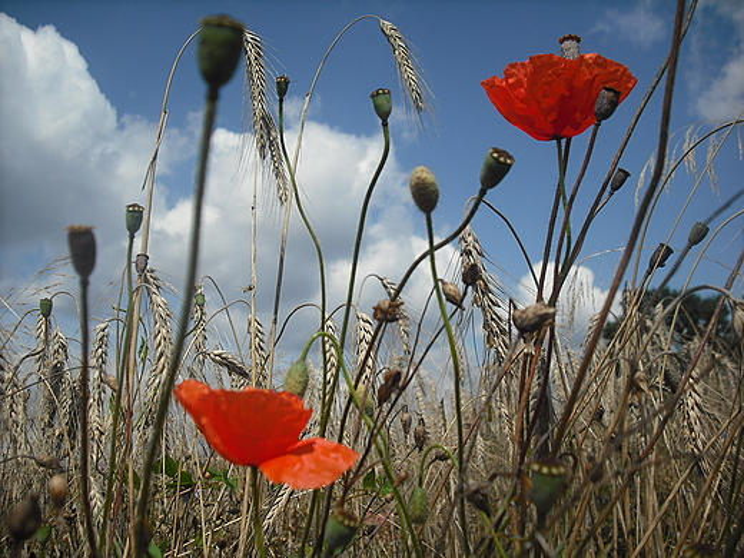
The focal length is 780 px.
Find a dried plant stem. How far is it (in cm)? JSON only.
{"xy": [183, 324], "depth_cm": 17.7}
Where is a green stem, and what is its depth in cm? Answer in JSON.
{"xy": [455, 379], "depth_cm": 28.0}
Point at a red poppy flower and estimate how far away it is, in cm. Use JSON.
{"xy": [265, 434], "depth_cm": 26.1}
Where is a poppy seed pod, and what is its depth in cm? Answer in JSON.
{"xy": [219, 49], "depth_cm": 18.8}
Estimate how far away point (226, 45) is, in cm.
18.9
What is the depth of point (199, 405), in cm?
25.1
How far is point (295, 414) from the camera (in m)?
0.267
